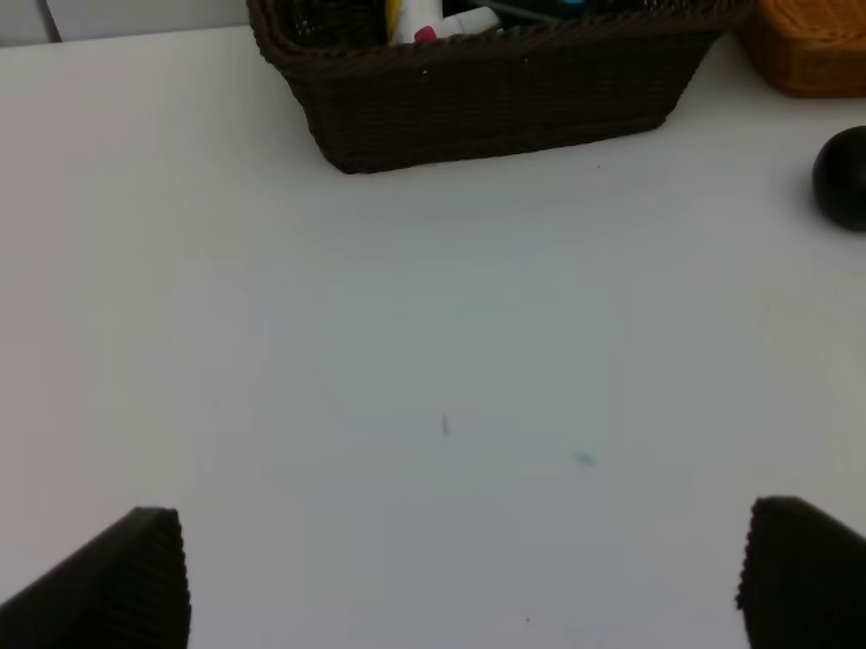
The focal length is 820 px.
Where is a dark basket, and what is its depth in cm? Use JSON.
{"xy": [501, 81], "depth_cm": 49.4}
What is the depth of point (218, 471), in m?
0.410
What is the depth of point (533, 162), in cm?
55.5
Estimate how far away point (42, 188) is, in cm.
52.3
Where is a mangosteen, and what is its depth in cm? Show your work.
Location: (842, 180)
Opposite edges: (838, 133), (838, 225)
Apparent size = 225 − 133 = 92 px
True size ≈ 5.6 cm
Distance = focal length × true size ÷ apparent size = 820 × 5.6 ÷ 92 = 49.9 cm
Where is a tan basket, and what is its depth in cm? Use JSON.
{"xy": [812, 46], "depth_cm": 55.1}
